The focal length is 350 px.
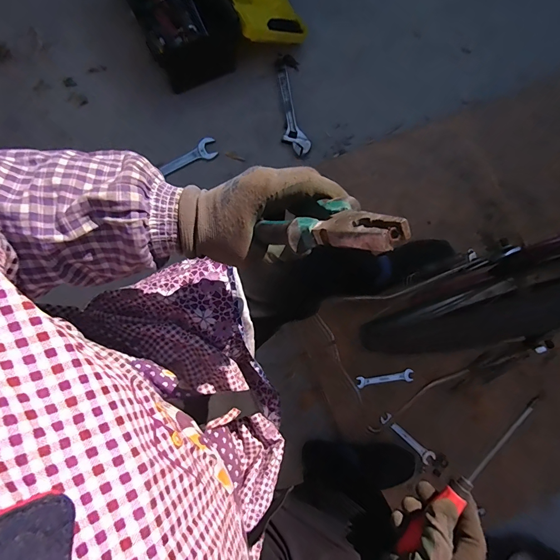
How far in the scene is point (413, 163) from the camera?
98.9 centimetres

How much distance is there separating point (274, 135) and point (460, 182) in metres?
0.534

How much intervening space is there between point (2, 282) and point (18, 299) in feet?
0.034

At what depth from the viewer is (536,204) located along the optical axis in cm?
97.1

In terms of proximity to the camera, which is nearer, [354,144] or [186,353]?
[186,353]

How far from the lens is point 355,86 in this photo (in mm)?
1022

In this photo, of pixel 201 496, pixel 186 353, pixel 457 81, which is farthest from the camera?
pixel 457 81

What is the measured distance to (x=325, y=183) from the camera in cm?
29.4

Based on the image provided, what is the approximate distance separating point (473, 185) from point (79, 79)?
1134 mm

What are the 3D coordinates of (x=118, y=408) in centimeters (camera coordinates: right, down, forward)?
(-7.7, 6.1, 16.8)

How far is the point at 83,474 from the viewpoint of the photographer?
0.148 metres

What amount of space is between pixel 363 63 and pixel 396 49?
0.111 metres

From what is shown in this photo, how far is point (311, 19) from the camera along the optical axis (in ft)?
3.443

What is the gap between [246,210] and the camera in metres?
0.294

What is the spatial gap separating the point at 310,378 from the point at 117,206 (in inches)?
27.74

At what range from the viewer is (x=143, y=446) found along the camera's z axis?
17.1 cm

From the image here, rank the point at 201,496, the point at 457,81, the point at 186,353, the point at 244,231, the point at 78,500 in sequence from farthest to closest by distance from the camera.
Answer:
the point at 457,81 > the point at 186,353 > the point at 244,231 > the point at 201,496 > the point at 78,500

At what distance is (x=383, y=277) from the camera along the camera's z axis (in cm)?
82.0

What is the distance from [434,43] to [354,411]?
108.1 cm

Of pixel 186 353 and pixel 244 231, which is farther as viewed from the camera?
pixel 186 353

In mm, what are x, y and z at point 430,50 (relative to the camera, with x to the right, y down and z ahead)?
(447, -684, 1052)

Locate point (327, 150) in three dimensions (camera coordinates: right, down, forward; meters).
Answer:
(0.133, -0.365, 0.996)
